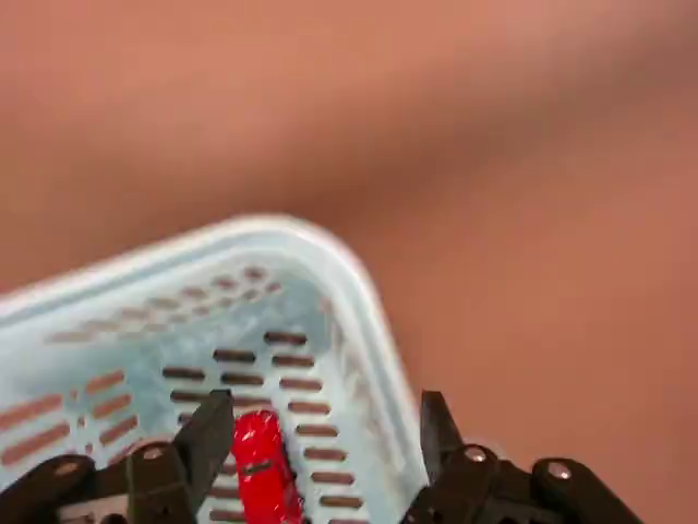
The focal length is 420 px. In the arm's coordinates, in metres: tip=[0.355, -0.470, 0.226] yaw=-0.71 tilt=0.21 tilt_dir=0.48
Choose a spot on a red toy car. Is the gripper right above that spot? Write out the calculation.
Red toy car: pixel (269, 497)
Going straight down, the gripper lands at: (325, 342)
Error right in the image ≈ -0.044 m
Error up in the image ≈ -0.121 m
Image right, in the arm's axes = (cos(yaw), sin(yaw)) = (cos(-0.71), sin(-0.71)) = (0.758, -0.652)
Image up, in the arm's axes = (-sin(yaw), cos(yaw)) = (0.652, 0.758)
Move = error right · image right + error up · image up = -0.044 · (0.758, -0.652) + (-0.121) · (0.652, 0.758) = (-0.112, -0.063) m
Target = tip + move = (0.355, -0.470) + (-0.112, -0.063) = (0.243, -0.533) m
Distance to move = √((-0.112)² + (-0.063)²) = 0.129 m
Lined up (within 0.02 m)? 0.129 ≥ 0.02, so no
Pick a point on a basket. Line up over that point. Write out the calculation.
Basket: pixel (260, 308)
Going straight down, the gripper lands at: (325, 342)
Error right in the image ≈ -0.058 m
Error up in the image ≈ 0.031 m
Image right, in the arm's axes = (cos(yaw), sin(yaw)) = (cos(-0.71), sin(-0.71)) = (0.758, -0.652)
Image up, in the arm's axes = (-sin(yaw), cos(yaw)) = (0.652, 0.758)
Move = error right · image right + error up · image up = -0.058 · (0.758, -0.652) + 0.031 · (0.652, 0.758) = (-0.024, 0.061) m
Target = tip + move = (0.355, -0.470) + (-0.024, 0.061) = (0.331, -0.409) m
Distance to move = √((-0.024)² + 0.061²) = 0.066 m
Already lined up (within 0.02 m)? 0.066 ≥ 0.02, so no
